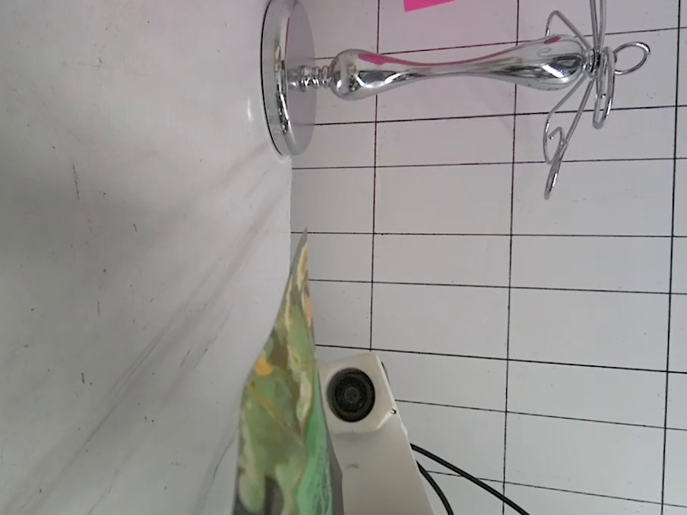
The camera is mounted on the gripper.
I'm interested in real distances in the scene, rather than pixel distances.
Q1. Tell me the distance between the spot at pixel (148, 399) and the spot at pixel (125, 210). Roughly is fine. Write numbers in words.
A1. eleven centimetres

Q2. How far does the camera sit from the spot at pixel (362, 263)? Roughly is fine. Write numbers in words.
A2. sixty-seven centimetres

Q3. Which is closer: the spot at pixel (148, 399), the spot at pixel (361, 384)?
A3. the spot at pixel (361, 384)

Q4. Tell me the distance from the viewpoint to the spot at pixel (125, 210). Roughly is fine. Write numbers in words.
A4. twenty-six centimetres

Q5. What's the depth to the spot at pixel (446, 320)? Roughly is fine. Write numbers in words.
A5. sixty-five centimetres

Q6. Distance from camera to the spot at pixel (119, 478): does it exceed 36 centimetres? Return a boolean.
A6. false

